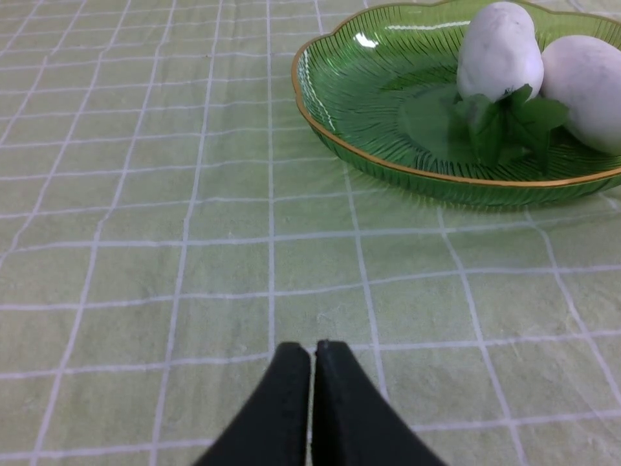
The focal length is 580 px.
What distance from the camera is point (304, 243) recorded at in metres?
0.322

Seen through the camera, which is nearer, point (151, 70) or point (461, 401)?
point (461, 401)

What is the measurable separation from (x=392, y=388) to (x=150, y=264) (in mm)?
145

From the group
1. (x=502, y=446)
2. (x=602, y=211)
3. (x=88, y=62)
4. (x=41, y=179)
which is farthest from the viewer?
(x=88, y=62)

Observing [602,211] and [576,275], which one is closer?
[576,275]

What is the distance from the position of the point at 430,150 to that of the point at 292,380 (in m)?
0.308

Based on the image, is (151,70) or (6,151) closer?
(6,151)

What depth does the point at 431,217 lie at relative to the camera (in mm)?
332

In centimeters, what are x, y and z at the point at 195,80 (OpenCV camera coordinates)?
(-9.3, -12.3, 47.2)

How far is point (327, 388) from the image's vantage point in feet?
0.313

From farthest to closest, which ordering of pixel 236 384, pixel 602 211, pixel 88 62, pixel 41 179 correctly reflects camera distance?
pixel 88 62 > pixel 41 179 > pixel 602 211 > pixel 236 384

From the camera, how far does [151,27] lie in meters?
0.552

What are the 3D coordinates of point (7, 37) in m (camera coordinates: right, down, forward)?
(-0.282, -0.182, 0.544)

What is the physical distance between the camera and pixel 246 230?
1.090 ft

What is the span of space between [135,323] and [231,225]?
82 millimetres

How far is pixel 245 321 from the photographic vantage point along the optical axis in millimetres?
281

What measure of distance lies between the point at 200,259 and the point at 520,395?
0.171 metres

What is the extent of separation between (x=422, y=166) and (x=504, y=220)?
6.6cm

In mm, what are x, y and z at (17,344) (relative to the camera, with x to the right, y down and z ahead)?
(-140, 53, 276)

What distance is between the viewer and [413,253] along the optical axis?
12.26 inches

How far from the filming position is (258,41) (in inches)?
20.54

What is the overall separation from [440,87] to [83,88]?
0.279 metres

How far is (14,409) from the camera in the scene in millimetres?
250
